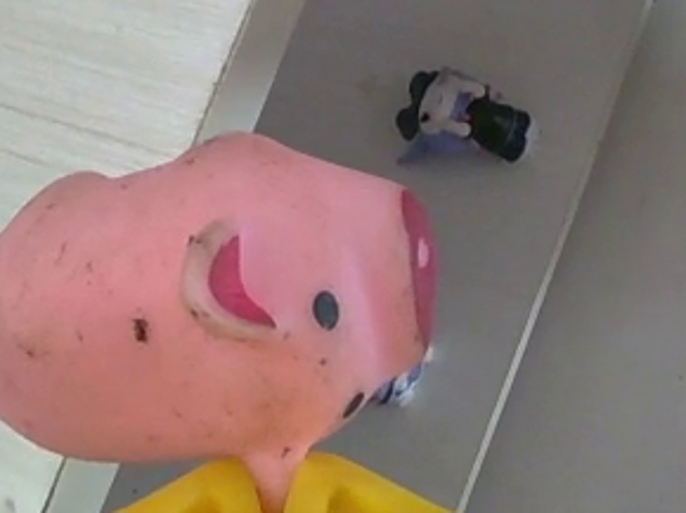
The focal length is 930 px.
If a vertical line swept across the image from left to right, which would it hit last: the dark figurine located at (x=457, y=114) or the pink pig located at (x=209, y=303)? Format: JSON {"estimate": "the dark figurine"}
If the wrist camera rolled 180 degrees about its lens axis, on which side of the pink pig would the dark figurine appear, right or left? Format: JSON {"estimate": "left"}
